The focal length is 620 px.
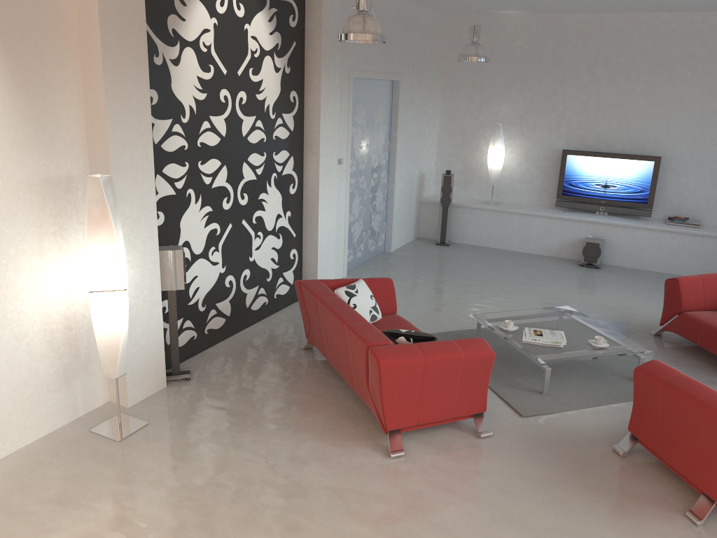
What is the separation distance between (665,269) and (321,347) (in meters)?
5.86

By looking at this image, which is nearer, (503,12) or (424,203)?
(503,12)

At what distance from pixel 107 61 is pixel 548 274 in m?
6.33

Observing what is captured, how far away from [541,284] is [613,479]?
13.9 feet

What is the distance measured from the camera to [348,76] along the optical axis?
7.30 m

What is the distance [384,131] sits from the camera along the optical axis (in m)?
8.67

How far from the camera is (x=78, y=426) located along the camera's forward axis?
4.39 metres

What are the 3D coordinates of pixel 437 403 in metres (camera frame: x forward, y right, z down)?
(4.32, 0.55, 0.94)

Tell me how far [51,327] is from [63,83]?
1.60 metres

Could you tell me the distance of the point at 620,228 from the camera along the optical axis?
8901 mm

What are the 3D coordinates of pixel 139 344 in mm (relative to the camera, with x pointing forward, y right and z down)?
(4656, -1641, 564)

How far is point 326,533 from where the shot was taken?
3.43 meters

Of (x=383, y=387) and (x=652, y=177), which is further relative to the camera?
(x=652, y=177)

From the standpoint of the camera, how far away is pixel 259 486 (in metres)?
3.81

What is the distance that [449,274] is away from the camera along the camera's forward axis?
27.3 feet

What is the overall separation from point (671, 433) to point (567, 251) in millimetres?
5658

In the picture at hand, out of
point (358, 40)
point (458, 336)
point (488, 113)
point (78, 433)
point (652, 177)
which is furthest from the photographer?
point (488, 113)

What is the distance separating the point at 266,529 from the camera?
11.3 feet

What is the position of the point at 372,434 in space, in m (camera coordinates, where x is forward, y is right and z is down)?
(4.42, 0.10, 1.18)

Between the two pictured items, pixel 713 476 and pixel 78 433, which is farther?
pixel 78 433

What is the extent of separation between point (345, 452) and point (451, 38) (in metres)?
7.72

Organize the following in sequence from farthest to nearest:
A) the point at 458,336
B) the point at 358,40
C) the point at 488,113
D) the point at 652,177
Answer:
1. the point at 488,113
2. the point at 652,177
3. the point at 458,336
4. the point at 358,40

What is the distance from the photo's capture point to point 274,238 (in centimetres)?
643
